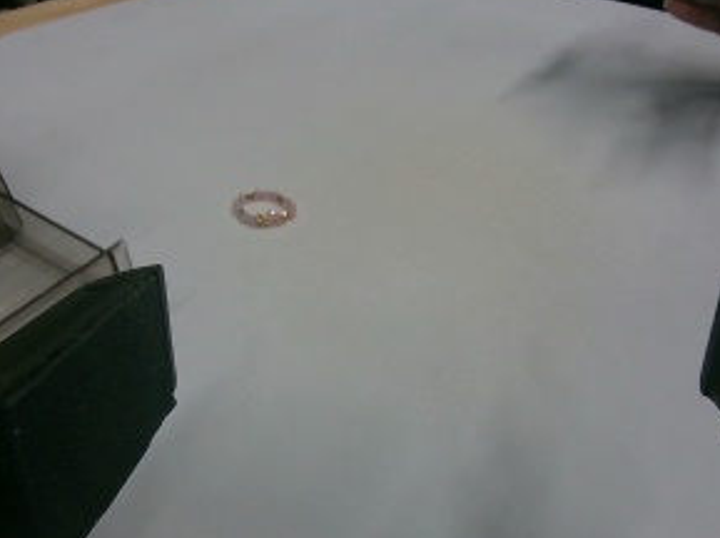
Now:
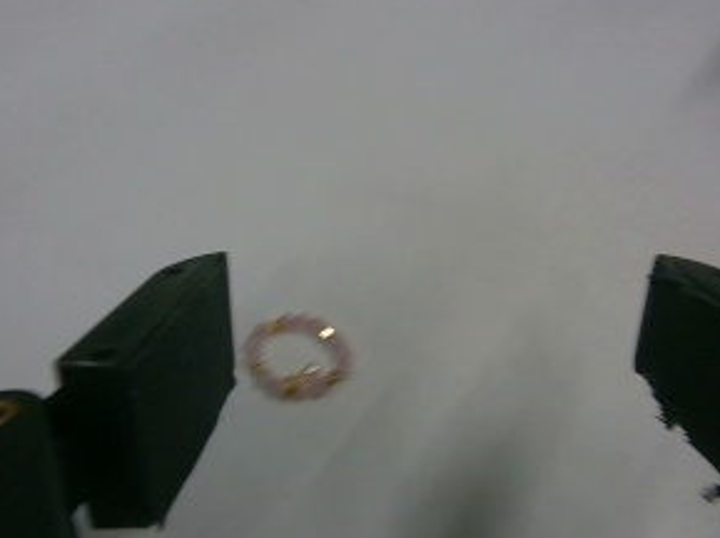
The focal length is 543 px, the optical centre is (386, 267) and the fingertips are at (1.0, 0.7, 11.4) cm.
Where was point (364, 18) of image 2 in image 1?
[304, 52]
